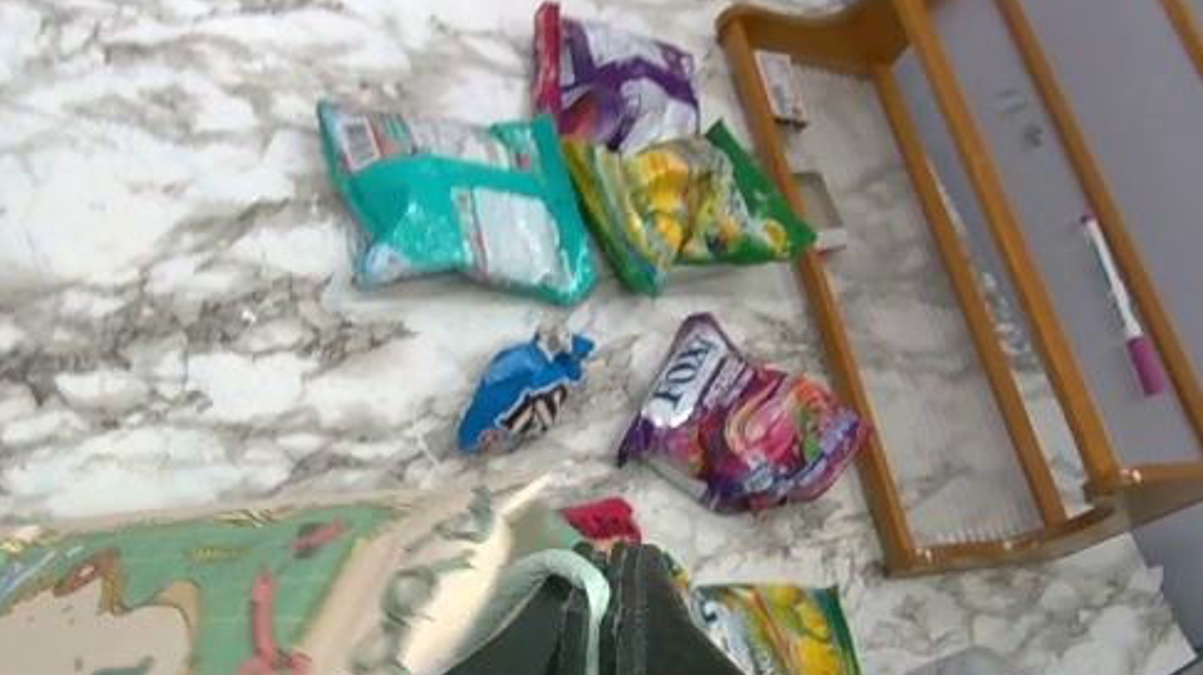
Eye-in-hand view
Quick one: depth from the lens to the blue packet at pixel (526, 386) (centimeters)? Maybe 52.8 centimeters.
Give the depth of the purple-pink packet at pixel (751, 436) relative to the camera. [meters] It's roughly 0.591 meters from the lens.
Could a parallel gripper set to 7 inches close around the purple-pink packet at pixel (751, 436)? Yes
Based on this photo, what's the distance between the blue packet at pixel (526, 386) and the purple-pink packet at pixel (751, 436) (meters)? Looks like 0.145 meters.
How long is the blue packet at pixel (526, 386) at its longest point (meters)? Estimated 0.084 meters.
